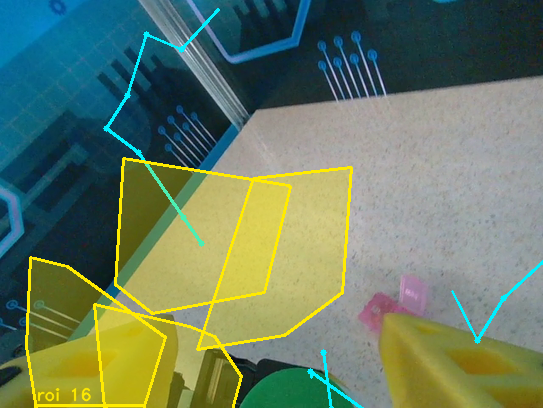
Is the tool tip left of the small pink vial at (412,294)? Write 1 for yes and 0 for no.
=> 1
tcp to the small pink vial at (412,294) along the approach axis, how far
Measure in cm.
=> 19.5 cm
